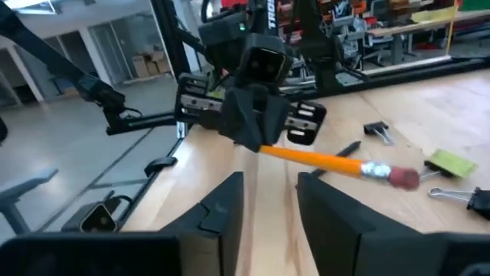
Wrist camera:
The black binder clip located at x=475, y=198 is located 254 mm from the end effector's fingertips.
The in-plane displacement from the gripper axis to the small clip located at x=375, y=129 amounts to 200 mm to the right and 70 mm down.
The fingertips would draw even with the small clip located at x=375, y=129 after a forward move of 288 mm.
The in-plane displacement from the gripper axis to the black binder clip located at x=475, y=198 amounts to 214 mm to the right and 83 mm down.
